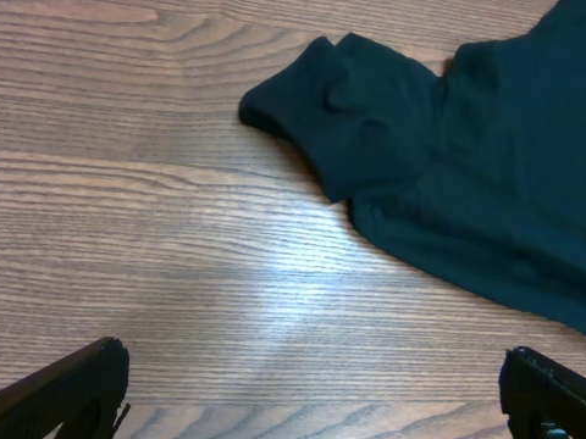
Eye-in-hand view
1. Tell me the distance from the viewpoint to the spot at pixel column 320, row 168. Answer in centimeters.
28.4 cm
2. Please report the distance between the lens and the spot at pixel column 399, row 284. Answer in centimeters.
29.0 cm
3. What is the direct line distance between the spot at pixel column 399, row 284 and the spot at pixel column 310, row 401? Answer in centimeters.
10.3 cm
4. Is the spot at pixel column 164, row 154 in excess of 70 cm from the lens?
nope
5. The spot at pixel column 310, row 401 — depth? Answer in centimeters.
26.7 cm
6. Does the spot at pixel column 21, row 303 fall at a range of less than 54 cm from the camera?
yep
